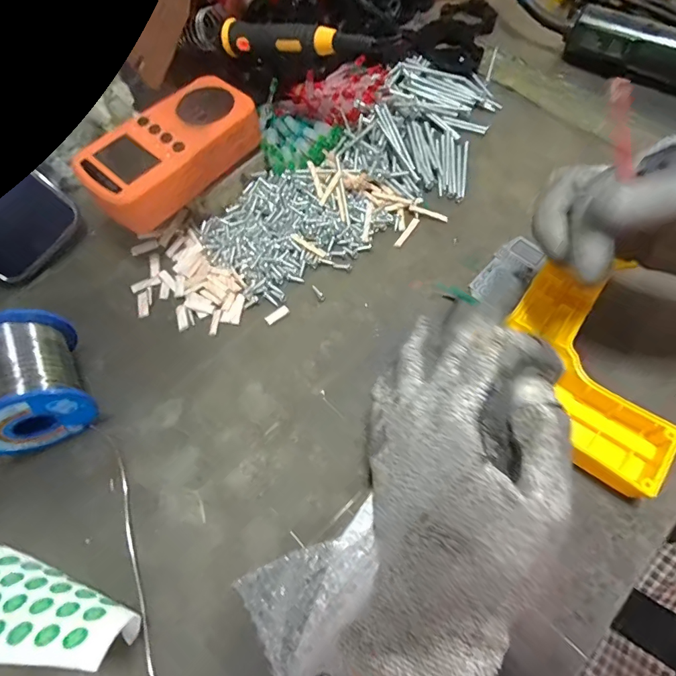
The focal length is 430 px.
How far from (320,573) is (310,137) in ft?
1.031

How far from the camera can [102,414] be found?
0.275 m

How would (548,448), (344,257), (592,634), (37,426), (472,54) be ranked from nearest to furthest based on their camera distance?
(548,448) < (592,634) < (37,426) < (344,257) < (472,54)

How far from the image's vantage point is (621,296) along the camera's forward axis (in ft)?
1.021

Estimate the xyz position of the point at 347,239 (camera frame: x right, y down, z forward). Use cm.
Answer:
(0.7, -7.7, 33.1)

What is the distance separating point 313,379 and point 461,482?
5.56 inches

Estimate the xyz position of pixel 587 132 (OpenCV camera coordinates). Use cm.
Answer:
(21.7, -17.9, 37.3)

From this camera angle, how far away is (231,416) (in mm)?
271

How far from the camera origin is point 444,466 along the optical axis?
169 mm

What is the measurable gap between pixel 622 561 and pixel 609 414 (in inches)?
3.15

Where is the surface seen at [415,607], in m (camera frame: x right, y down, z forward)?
(0.030, 0.103, 0.164)

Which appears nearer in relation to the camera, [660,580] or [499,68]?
[660,580]

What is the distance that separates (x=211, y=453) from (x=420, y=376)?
0.458 ft

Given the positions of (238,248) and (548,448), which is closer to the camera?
(548,448)

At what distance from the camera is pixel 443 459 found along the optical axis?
17.0cm

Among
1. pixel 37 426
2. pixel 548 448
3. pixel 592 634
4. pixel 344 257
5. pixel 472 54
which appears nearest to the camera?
pixel 548 448

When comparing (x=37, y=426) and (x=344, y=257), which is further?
(x=344, y=257)

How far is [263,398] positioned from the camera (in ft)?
0.908

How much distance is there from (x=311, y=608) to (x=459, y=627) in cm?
8.4

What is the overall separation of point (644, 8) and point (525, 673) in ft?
1.946

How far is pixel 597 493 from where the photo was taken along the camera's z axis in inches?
9.74

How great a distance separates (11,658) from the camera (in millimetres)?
178

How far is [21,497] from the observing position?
10.14 inches
